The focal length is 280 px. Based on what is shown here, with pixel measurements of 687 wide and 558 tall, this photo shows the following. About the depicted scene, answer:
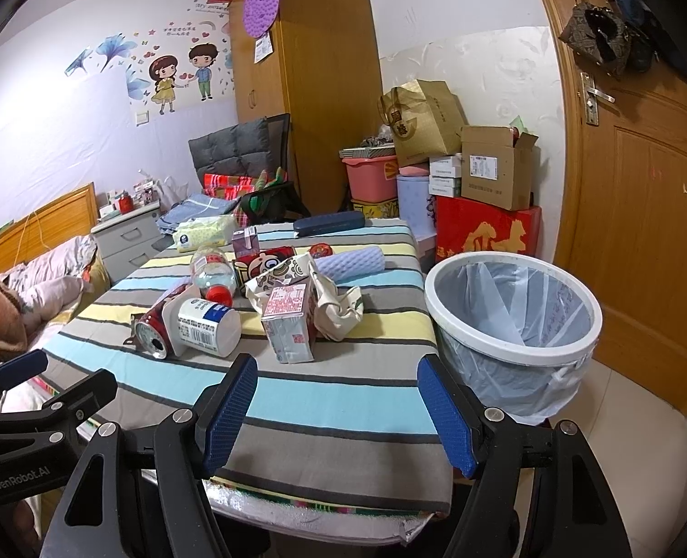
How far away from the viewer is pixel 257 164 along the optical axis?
0.973m

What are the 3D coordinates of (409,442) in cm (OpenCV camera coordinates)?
(4.3, 10.5, 15.6)

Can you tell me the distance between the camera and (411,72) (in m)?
1.030

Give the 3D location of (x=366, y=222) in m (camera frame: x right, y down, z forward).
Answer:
(0.049, -0.120, 0.585)

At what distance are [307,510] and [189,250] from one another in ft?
1.886

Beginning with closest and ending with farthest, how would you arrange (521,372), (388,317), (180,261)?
(521,372), (388,317), (180,261)

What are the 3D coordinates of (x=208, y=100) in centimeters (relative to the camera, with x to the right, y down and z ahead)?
(-86.4, -116.9, 140.2)

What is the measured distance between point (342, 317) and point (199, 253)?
0.250 m

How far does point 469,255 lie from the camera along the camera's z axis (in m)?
0.391

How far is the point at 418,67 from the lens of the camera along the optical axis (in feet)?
3.234

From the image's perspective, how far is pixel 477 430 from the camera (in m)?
0.066

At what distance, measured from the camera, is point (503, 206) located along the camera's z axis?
773 mm

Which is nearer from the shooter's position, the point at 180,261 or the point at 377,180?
the point at 180,261

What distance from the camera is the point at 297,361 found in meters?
0.235

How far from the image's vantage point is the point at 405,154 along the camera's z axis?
1.020 metres

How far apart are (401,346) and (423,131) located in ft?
2.943

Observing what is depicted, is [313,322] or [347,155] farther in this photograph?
[347,155]

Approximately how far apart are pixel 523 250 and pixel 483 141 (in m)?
0.381

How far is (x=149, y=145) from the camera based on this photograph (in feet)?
4.210

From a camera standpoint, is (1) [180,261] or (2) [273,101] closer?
(1) [180,261]

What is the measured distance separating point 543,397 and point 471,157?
0.847 m

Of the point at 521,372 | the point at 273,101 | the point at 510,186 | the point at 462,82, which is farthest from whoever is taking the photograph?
the point at 273,101

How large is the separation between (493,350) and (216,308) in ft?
0.836
